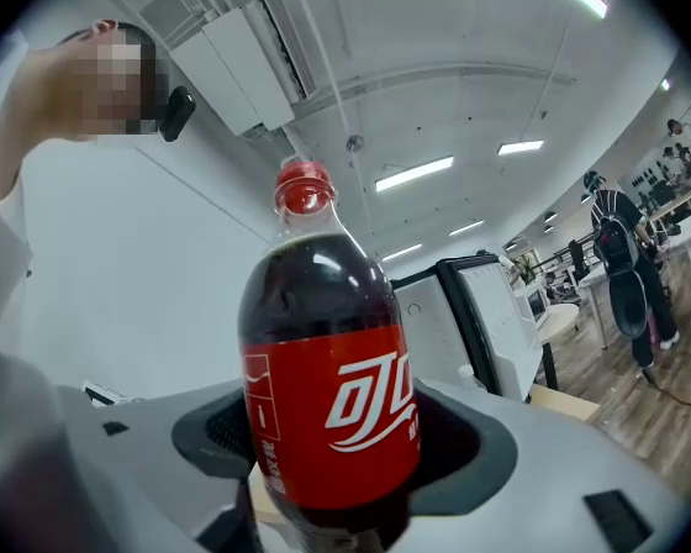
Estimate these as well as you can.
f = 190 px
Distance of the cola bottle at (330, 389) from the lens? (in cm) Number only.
5
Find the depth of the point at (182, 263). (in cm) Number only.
67
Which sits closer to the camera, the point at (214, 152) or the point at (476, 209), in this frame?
point at (214, 152)
